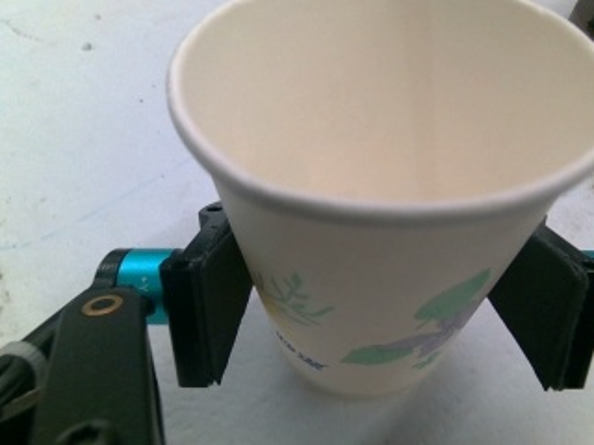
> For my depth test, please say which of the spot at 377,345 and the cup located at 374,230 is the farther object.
The spot at 377,345
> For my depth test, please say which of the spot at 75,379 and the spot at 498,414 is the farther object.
The spot at 498,414
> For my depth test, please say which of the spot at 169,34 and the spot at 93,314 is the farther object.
The spot at 169,34
